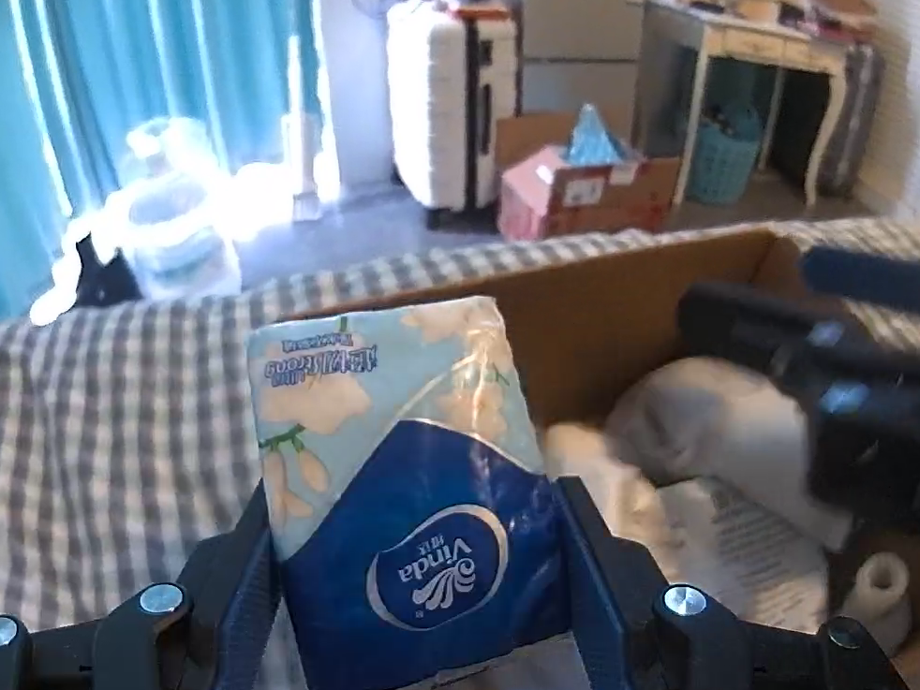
Which way must the grey checked cover near (x=14, y=467) move to be centred horizontally in the photo, right or left?
a. right b. left
a
If the fingers spread to 20 millimetres, is the navy-edged tissue pack too wide for them?
a. Yes b. No
a
hey, in this photo is the grey checked cover near (x=14, y=467) on the left or right side of the navy-edged tissue pack?
a. right b. left
b
Against the navy-edged tissue pack as a reference, what is the depth of the grey checked cover near (x=14, y=467) relative to the camera? Select farther or closer.
a. farther b. closer
a
